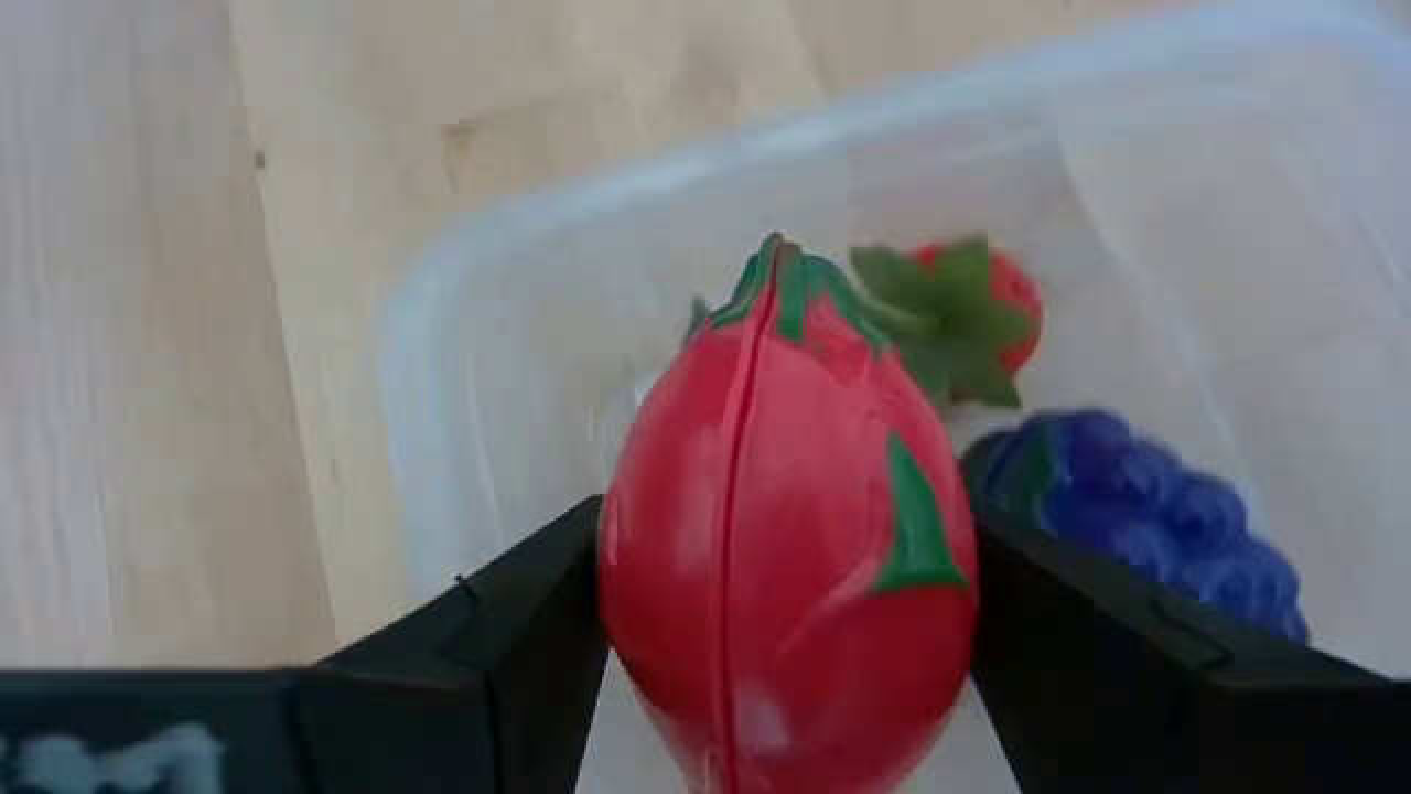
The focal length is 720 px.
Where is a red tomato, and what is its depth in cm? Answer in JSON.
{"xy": [790, 596], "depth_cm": 7.1}
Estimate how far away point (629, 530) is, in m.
0.080
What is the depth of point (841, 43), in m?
0.178
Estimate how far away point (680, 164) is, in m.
0.173
